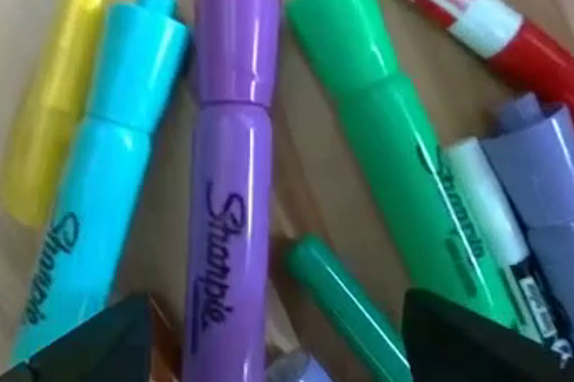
Compute the depth of the purple marker in camera coordinates. [mm]
106 mm
Which way is the purple marker from the gripper, left or right?
left
In the end effector frame, what up/down move lines me up with the purple marker? [mm]
22 mm up
